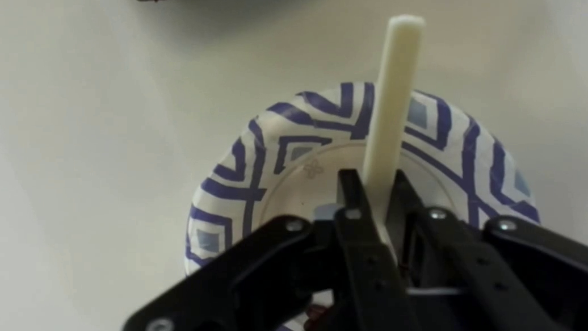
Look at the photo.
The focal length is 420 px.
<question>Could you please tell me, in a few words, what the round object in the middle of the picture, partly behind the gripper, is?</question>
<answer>A patterned paper bowl</answer>
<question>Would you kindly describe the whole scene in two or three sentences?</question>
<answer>A dark gripper reaches in from the bottom of the picture, with a long, thin, off-white object between its fingers. Below it is a paper bowl with a blue geometric pattern around its rim, resting on a plain, light surface.</answer>
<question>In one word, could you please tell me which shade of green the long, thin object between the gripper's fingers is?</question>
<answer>White</answer>
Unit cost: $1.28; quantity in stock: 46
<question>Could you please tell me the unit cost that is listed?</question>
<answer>$1.28</answer>
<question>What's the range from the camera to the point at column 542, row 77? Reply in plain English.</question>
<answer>Depth: 20.2 cm.</answer>
